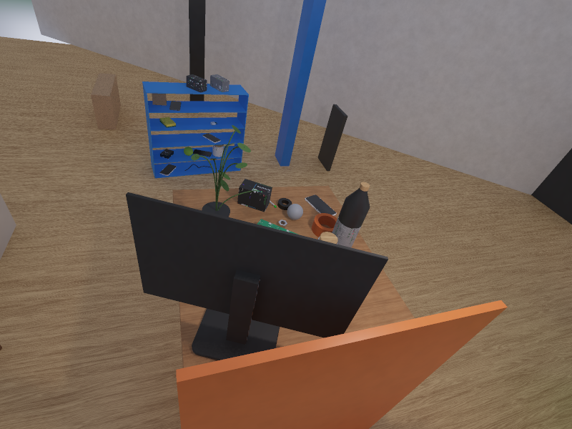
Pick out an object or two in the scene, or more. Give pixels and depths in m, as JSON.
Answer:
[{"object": "box", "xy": [254, 198], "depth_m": 1.261}, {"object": "phone", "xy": [319, 205], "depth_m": 1.386}]

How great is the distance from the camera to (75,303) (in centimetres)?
152.3

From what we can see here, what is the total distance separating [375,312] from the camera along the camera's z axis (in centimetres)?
101.4

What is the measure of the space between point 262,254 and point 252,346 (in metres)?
0.337

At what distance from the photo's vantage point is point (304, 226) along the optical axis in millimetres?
1273

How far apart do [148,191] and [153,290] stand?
5.389 feet

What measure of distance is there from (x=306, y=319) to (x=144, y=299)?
3.814 feet

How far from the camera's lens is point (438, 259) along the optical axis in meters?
2.281

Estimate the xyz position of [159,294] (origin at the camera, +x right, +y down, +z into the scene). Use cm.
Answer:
(-32.7, 20.7, 80.1)

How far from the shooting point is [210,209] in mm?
1109

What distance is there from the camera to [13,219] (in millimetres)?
1836

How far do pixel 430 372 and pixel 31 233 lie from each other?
2.127 metres

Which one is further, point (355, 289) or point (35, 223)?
point (35, 223)

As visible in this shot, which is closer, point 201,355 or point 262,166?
point 201,355

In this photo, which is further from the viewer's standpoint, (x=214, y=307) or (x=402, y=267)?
(x=402, y=267)

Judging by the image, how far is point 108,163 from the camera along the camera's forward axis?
7.918ft

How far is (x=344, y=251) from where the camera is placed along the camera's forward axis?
60.4cm

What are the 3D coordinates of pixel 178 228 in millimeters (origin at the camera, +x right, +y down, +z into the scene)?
(-222, 29, 638)
